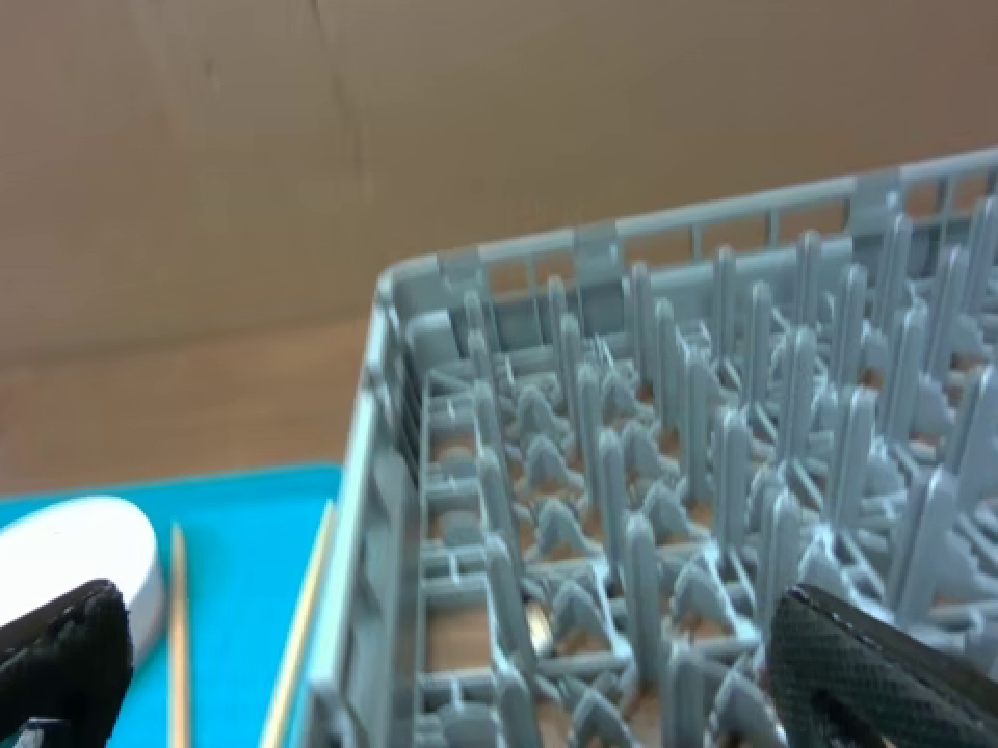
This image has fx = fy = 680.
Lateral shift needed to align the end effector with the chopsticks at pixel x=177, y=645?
141 millimetres to the left
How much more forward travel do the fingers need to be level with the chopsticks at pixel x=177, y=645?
186 millimetres
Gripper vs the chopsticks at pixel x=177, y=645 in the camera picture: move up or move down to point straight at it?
down
